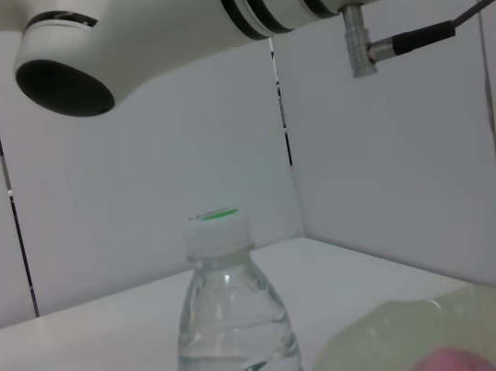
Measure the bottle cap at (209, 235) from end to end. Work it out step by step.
True size ≈ 2.9 cm
Opposite edges: (187, 241), (249, 225)
Size in the image = √((249 - 187)² + (241 - 225)²) = 64 px
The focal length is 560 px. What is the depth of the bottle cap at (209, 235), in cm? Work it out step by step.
Depth = focal length × true size / size in the image = 560 × 2.9 / 64 = 25.4 cm
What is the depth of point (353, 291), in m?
0.636
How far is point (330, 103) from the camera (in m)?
0.776
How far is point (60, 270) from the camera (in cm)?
75.8
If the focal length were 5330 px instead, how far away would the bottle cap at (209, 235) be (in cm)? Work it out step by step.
Depth = focal length × true size / size in the image = 5330 × 2.9 / 64 = 241.5 cm
